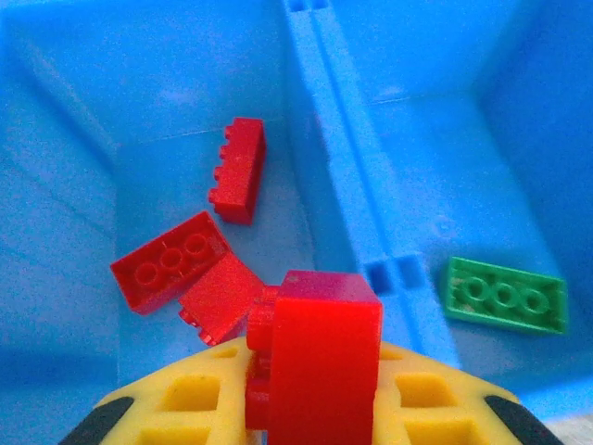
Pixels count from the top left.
what depth is the point at 470,330 at 21.6 centimetres
Give me the range from the camera to the point at 577,130. 20.1 centimetres
Judge whether the point at 85,70 lies more than 10 centimetres away from the camera. yes
What distance separates the point at 577,252 from the camera? 21.6 centimetres
Estimate the true distance between the point at 577,252 and the point at 46,39. 31.9 centimetres
Is the point at 46,39 farther from the camera than the point at 417,272, or is it the other way around? the point at 46,39
How far off is the point at 347,21 from whoever took this picture? 21.4 centimetres
In the actual world, the point at 417,272 is how far from the point at 470,330? 12.6 centimetres
